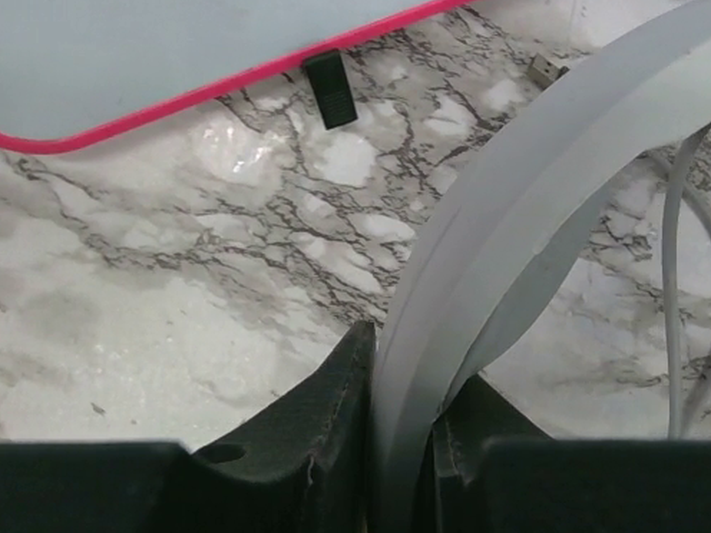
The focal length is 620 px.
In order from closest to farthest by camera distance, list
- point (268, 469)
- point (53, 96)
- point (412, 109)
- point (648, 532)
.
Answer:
point (648, 532) → point (268, 469) → point (53, 96) → point (412, 109)

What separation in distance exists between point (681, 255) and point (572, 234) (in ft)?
0.642

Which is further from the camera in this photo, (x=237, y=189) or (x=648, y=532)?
(x=237, y=189)

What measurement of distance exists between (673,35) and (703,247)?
212 mm

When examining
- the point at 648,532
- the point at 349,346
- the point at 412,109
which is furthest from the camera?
the point at 412,109

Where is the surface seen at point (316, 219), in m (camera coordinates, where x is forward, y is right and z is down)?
(0.253, -0.015, -0.019)

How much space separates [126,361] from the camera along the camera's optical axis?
0.259 meters

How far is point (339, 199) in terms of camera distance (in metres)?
0.252

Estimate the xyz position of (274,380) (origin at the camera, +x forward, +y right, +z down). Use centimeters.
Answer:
(26.1, -3.2, 4.7)

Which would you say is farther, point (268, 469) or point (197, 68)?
point (197, 68)

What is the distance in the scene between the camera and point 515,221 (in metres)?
0.080

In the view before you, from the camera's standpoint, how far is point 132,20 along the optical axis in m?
0.196

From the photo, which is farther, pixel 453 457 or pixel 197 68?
pixel 197 68

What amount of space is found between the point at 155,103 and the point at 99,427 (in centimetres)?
13.1

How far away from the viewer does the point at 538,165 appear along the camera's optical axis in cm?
8.0

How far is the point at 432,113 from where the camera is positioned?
0.815ft

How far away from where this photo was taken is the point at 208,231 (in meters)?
0.253

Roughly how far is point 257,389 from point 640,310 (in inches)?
6.60

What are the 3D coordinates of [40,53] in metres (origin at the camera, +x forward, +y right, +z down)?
(0.197, -0.093, -0.064)

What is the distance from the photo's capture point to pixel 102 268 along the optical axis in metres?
0.254

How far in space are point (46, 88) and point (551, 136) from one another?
17.9 cm

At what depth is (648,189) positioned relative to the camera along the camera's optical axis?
0.831ft
